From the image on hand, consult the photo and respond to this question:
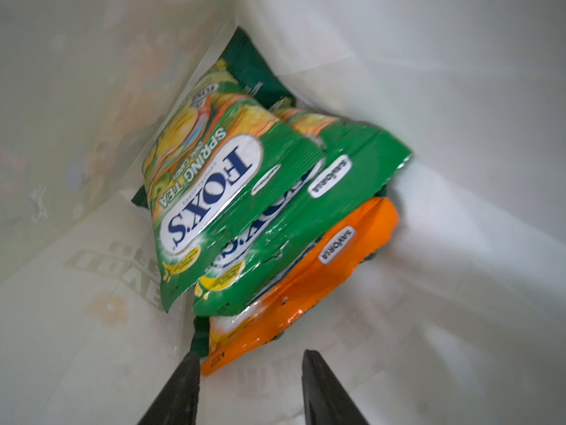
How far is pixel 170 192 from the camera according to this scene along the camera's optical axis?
172mm

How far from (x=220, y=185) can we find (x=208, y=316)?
0.264ft

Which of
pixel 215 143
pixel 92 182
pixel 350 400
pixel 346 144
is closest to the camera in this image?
pixel 350 400

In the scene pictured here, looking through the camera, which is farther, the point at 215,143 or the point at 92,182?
the point at 92,182

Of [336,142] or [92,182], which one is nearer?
[336,142]

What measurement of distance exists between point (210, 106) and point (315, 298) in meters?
0.154

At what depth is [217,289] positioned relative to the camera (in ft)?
0.471

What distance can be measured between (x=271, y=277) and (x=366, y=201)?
0.220ft

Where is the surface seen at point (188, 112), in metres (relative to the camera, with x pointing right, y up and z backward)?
(-0.084, 0.080, -0.202)

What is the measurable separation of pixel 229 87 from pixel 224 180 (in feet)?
0.295

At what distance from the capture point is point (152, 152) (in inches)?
8.47

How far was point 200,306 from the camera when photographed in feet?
0.474

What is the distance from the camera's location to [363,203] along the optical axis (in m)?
0.136

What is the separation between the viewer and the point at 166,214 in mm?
167

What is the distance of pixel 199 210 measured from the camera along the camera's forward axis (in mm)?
153

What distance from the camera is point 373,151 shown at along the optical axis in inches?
5.23

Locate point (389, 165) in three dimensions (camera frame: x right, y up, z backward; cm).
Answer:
(5.2, 2.1, -13.0)

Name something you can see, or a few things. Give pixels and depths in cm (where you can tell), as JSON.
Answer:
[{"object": "paper bag", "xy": [33, 331]}, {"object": "orange packet", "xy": [309, 294], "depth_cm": 14.3}]
